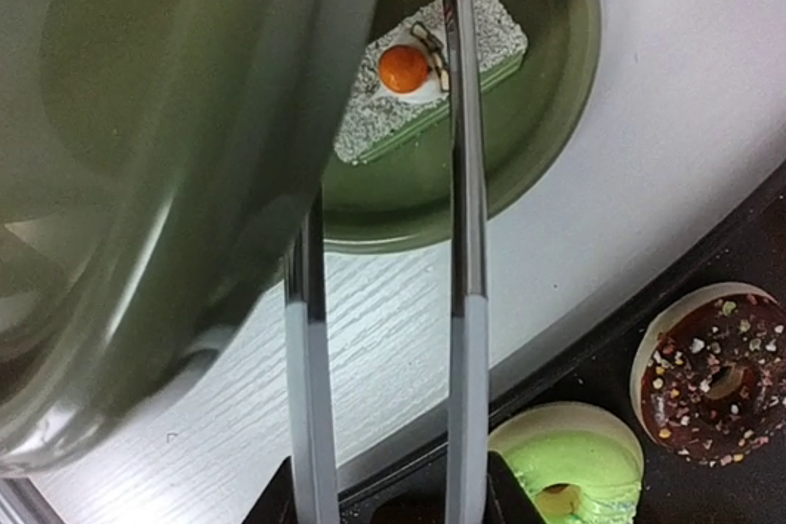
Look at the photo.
**Question:** Is the chocolate doughnut near column 681, row 382 to the left of the fingers?
**Answer:** no

**Question:** gripper goes 2cm forward, fingertips past the green doughnut near column 578, row 440?
**Answer:** no

**Question:** is the green doughnut near column 578, row 440 sitting to the left of the fingers?
**Answer:** no

